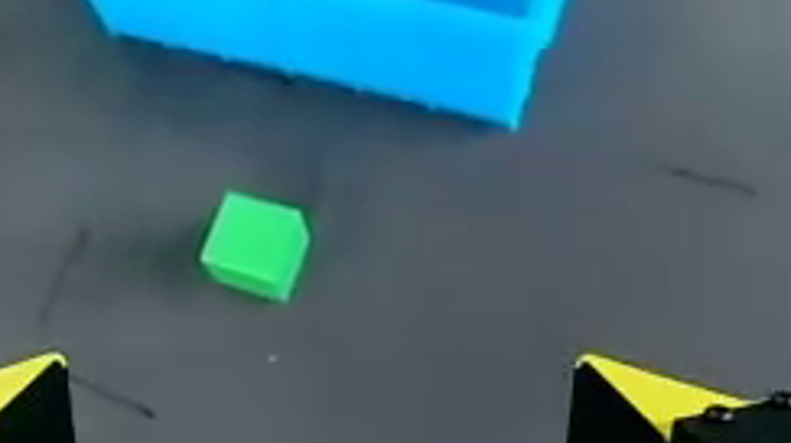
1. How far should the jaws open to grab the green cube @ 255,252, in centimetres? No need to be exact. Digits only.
4
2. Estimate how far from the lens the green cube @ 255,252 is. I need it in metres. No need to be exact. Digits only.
0.25
